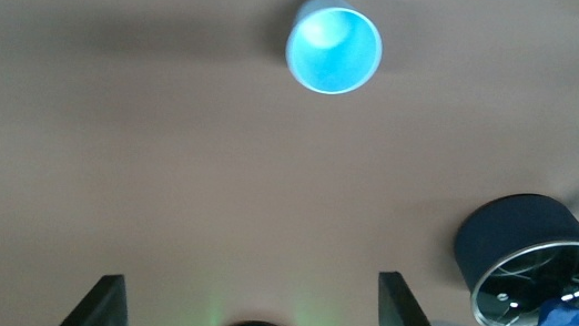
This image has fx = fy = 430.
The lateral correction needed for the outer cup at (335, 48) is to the right.
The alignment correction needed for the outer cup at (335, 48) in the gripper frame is 2.6 inches to the right and 4.0 inches up.
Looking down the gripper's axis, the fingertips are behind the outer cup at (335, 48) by 10.7 inches.
